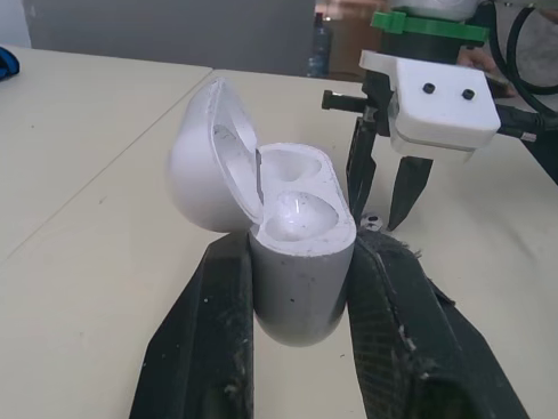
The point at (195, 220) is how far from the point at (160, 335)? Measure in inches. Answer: About 1.1 in
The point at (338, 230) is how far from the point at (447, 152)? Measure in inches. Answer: About 6.4 in
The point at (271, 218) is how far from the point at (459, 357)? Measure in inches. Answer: About 1.6 in
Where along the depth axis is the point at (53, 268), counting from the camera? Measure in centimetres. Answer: About 25.3 cm
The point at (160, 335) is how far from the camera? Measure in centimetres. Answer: About 6.6 cm
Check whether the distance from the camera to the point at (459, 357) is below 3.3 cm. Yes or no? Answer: No
